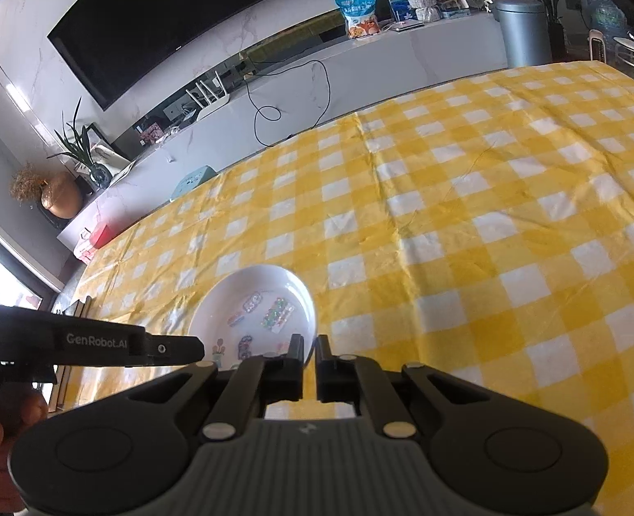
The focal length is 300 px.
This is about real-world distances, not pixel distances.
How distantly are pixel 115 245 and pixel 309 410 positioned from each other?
0.55 m

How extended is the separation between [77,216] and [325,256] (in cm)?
216.3

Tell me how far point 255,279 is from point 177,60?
1.67m

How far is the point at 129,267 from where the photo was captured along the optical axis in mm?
426

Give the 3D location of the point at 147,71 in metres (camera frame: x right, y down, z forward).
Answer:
(-0.871, -0.979, 1.203)

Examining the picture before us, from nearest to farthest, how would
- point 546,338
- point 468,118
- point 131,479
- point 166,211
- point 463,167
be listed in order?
point 131,479 < point 546,338 < point 463,167 < point 468,118 < point 166,211

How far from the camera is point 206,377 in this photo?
7.8 centimetres

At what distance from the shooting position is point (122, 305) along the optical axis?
14.43 inches

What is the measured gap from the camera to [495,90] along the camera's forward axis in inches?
12.60

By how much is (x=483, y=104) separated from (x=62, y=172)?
2.39 m

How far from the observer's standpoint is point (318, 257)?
0.864 ft

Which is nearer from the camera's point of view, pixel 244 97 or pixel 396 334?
pixel 396 334

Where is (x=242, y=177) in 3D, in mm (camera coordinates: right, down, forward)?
(-107, -117, 428)

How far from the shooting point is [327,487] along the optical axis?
0.04 meters

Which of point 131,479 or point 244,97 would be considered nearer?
point 131,479

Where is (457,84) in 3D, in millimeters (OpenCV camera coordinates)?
(207, -256, 366)

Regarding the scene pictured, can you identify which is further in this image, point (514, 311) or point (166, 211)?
point (166, 211)

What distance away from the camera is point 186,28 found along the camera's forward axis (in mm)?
1079

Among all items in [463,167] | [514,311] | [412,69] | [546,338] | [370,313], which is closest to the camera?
[546,338]

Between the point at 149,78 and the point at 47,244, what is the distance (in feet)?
5.05

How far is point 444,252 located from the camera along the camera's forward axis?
214 millimetres

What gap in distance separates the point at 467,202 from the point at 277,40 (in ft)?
5.03

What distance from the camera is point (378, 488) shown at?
0.04m
